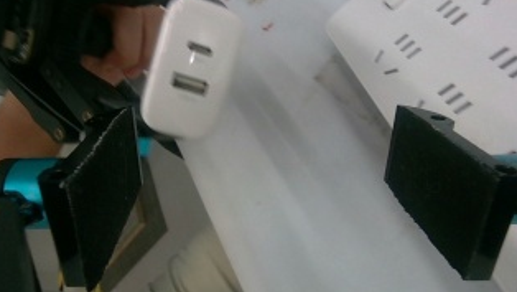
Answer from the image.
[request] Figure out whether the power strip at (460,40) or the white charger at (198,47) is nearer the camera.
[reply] white charger
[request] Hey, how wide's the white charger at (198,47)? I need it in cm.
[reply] 2.7
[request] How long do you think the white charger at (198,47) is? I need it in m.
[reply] 0.048
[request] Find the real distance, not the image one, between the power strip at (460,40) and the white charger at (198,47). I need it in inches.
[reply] 5.3
